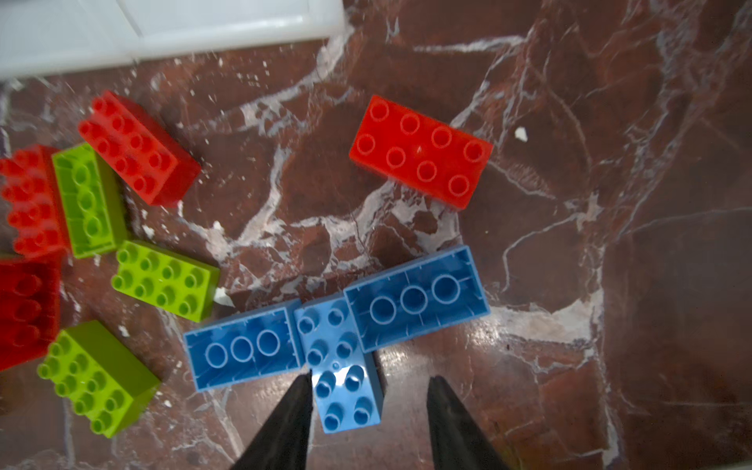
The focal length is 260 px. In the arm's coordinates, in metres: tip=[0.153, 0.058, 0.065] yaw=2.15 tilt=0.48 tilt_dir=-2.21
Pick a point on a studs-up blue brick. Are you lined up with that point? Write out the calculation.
Studs-up blue brick: at (341, 363)
Spot straight below the gripper: (377, 343)
Error right in the picture: about -0.019 m
Error up in the picture: about -0.011 m
Picture right, in the arm's axes = (cos(yaw), sin(yaw)) = (cos(2.15), sin(2.15)) = (-0.547, 0.837)
Picture up, in the arm's axes = (-sin(yaw), cos(yaw)) = (-0.837, -0.547)
Move = error right * picture right + error up * picture up = -0.019 * (-0.547, 0.837) + (-0.011) * (-0.837, -0.547) = (0.020, -0.010) m
Target = tip + move = (0.153, 0.058) + (0.020, -0.010) = (0.173, 0.048) m
Distance to move = sqrt(0.020^2 + (-0.010)^2) = 0.022 m
Lined up (within 0.02 m)? 0.022 >= 0.02, so no
